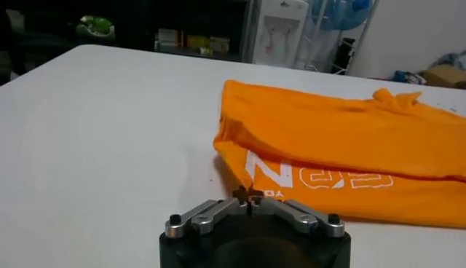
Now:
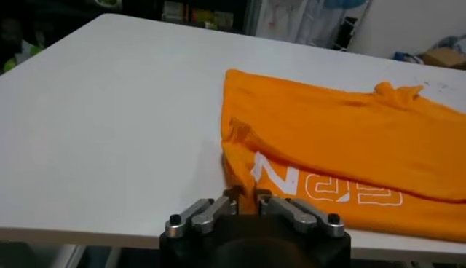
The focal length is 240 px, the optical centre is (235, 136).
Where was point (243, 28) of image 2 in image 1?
[239, 52]
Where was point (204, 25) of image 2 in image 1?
[199, 52]
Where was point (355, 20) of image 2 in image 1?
[353, 40]
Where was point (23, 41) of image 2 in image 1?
[12, 73]
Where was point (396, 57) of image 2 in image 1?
[397, 77]
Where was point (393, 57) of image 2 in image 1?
[394, 76]
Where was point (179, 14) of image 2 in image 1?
[174, 41]
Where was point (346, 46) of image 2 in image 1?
[345, 66]
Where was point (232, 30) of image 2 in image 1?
[228, 55]
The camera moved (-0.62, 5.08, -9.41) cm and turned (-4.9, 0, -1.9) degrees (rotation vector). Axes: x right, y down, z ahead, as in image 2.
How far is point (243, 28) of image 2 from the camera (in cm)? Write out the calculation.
Match in image 1: (239, 52)
Lens distortion: small
With the camera's turn undone = (239, 52) rotated by (4.9, 0, 1.9) degrees = (242, 28)
Disparity in x = 242 - 243 = -1 px, too small to triangulate
Estimated depth: about 178.5 cm
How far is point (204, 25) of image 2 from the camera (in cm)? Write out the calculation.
Match in image 1: (199, 52)
Lens distortion: small
With the camera's turn undone = (199, 52) rotated by (4.9, 0, 1.9) degrees = (201, 27)
Disparity in x = 201 - 204 = -3 px, too small to triangulate
Estimated depth: about 170.5 cm
